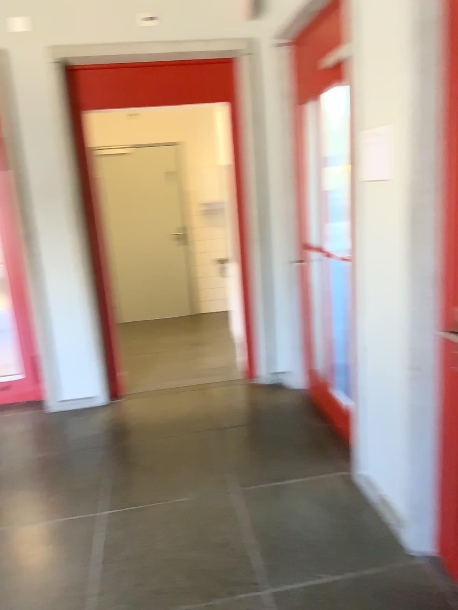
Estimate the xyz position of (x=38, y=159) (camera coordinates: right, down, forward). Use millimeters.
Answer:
(-1277, -934, 3418)

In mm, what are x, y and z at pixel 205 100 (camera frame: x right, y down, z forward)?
(-160, -1392, 3564)

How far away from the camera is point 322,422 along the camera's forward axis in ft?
10.7

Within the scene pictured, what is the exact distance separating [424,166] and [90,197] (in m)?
2.45

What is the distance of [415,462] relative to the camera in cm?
200

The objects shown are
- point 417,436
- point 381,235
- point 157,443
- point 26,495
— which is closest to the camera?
point 417,436

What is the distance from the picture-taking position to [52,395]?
3770mm

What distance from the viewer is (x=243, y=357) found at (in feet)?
13.5

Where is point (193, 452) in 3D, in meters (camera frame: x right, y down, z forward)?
(-0.20, 0.91, 2.99)

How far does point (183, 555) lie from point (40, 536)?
713mm

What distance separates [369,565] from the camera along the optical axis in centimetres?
204

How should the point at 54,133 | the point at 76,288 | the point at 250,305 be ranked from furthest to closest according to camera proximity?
the point at 250,305 → the point at 76,288 → the point at 54,133

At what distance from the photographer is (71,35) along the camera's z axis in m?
3.29

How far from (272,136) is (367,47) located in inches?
60.7

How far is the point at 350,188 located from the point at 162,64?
6.21ft

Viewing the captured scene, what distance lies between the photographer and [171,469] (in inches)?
111

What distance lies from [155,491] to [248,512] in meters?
0.53

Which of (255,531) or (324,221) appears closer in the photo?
(255,531)

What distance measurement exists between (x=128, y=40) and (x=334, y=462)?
115 inches

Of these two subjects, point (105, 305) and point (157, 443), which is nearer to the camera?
point (157, 443)

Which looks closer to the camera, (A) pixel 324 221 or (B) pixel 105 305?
(A) pixel 324 221

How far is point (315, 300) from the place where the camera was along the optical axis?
11.3ft

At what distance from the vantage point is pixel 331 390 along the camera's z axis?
3.20 meters
